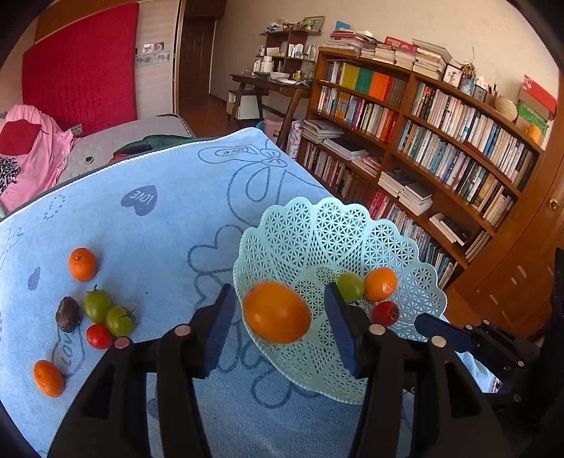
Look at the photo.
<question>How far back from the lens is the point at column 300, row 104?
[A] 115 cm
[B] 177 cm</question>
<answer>[B]</answer>
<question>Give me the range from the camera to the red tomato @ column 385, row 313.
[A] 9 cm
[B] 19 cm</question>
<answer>[B]</answer>
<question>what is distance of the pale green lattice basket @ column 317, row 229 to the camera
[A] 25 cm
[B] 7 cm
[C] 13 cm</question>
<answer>[A]</answer>
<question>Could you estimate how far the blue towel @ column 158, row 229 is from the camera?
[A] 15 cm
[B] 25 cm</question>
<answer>[B]</answer>
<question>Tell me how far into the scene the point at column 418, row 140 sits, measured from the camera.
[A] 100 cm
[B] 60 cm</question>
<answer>[A]</answer>
